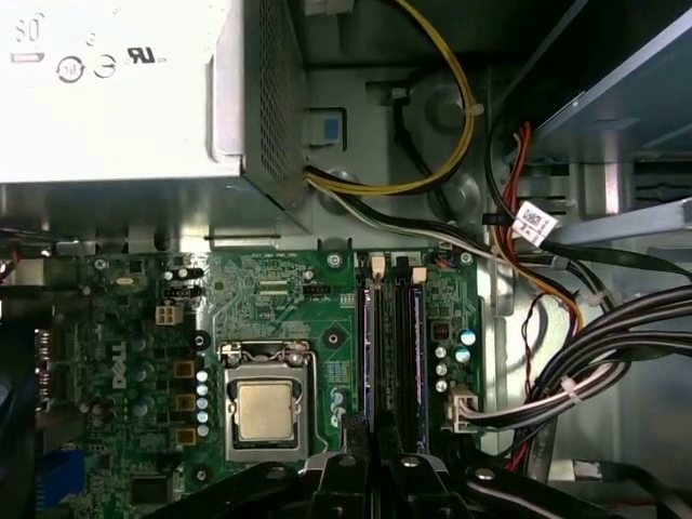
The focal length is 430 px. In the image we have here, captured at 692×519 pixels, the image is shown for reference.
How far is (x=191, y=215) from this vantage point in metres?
0.161

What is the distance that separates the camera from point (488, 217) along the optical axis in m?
0.215

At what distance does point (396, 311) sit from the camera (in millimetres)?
230

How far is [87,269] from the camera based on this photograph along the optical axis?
241 millimetres

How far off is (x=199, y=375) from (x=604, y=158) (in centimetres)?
24.9

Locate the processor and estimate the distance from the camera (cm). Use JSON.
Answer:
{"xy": [265, 411], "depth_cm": 23.0}

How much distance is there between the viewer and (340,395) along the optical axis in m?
0.233

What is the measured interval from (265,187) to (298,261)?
0.389ft

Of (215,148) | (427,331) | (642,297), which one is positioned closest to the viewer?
(215,148)

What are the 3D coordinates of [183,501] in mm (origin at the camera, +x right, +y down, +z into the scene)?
(-34, 50, 89)

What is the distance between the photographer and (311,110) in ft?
0.827

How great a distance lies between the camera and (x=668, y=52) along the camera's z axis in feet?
0.392

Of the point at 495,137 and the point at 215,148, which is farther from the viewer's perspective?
the point at 495,137

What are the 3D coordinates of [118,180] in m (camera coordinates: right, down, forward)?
(-0.053, -0.020, 0.100)

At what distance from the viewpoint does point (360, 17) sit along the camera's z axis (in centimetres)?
19.4

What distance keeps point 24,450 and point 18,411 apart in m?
0.017

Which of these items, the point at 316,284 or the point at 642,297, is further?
the point at 316,284

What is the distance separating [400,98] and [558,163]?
97mm
